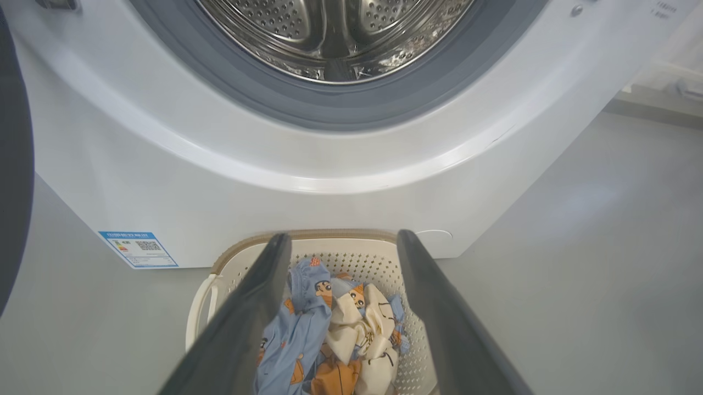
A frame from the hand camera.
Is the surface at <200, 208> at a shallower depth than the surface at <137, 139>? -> No
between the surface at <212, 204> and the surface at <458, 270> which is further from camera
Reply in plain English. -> The surface at <458, 270> is the more distant one.
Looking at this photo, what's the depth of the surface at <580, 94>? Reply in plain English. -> Maybe 25.9 cm.
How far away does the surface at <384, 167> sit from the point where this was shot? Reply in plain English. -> I'd estimate 33.1 cm.
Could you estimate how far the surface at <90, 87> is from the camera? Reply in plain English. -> That's 19.9 cm.
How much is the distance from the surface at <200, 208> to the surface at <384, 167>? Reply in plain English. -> My estimate is 22.6 cm.
